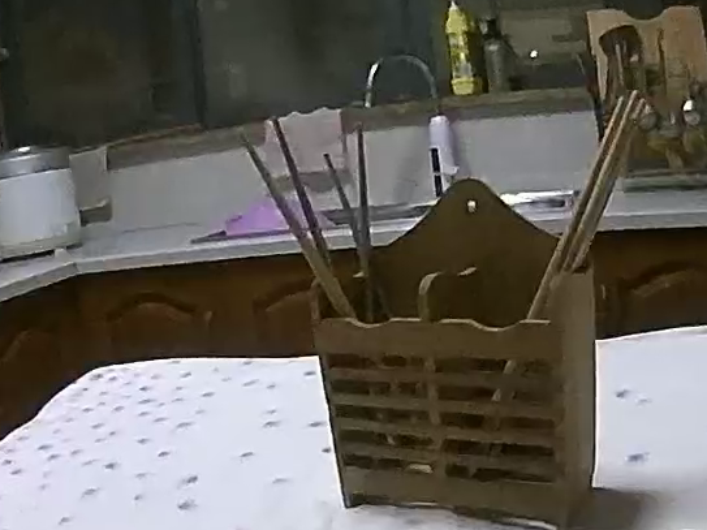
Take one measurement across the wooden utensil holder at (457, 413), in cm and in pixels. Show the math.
Real span ≈ 18.8 cm
Edges: (454, 188), (454, 509)
Span in pixels = 509 − 188 = 321 px
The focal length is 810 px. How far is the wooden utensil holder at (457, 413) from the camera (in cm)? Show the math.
Distance = focal length × real span / span in pixels = 810 × 18.8 / 321 = 47.4 cm
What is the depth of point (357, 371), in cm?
45.6
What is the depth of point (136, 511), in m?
0.499
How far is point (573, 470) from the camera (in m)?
0.425
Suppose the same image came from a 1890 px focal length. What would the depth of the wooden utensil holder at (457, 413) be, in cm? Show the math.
Distance = focal length × real span / span in pixels = 1890 × 18.8 / 321 = 110.7 cm
